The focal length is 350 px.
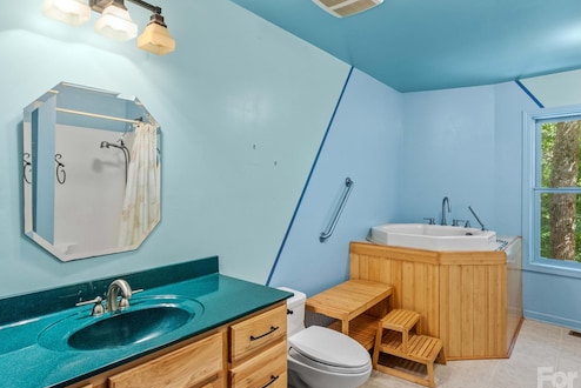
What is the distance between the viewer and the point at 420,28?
2.44m

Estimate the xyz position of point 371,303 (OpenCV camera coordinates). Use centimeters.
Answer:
(60, 82, 267)

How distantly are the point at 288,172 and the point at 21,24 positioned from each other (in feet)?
5.49

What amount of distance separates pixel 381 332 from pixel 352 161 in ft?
4.84

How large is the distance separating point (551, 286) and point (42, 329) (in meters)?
4.22

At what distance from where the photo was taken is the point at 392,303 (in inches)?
122

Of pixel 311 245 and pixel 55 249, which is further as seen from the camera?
pixel 311 245

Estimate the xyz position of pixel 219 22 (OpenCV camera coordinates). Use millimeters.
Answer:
(-409, -982, 1993)

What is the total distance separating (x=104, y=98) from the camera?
4.99 ft

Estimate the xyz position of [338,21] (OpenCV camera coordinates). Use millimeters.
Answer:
(312, -1136, 2308)

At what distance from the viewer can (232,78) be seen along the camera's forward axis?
210 cm

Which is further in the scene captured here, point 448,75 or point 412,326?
point 448,75

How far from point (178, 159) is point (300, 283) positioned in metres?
1.40

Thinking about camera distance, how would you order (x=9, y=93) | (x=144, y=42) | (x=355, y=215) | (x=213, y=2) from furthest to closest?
(x=355, y=215)
(x=213, y=2)
(x=144, y=42)
(x=9, y=93)

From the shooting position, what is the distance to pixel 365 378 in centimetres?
193

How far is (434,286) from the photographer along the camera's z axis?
9.50 feet

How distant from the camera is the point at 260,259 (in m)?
2.32

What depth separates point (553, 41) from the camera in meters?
2.69

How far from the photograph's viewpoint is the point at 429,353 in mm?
2564

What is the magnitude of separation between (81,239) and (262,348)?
0.90 m

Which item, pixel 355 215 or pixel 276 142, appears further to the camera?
pixel 355 215

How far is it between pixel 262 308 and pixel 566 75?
3.75 m

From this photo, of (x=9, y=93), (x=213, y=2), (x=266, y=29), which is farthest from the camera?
(x=266, y=29)
